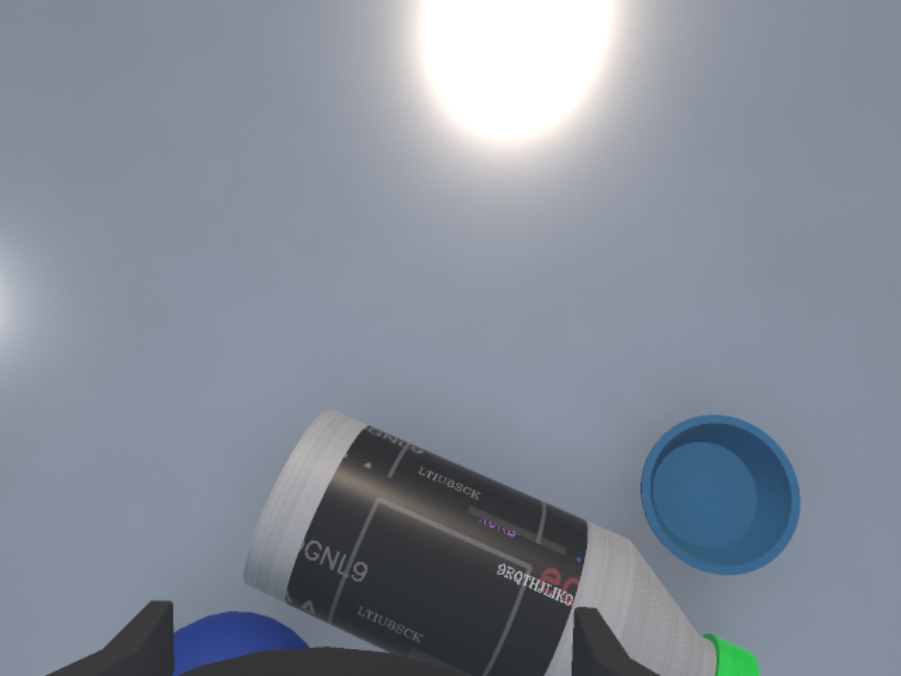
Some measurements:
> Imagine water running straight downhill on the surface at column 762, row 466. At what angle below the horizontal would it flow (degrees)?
68°.
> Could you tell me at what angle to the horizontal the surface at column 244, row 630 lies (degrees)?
68°.
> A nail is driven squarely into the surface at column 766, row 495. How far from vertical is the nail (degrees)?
66°.
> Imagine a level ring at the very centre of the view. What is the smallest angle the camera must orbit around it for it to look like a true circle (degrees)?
13°.
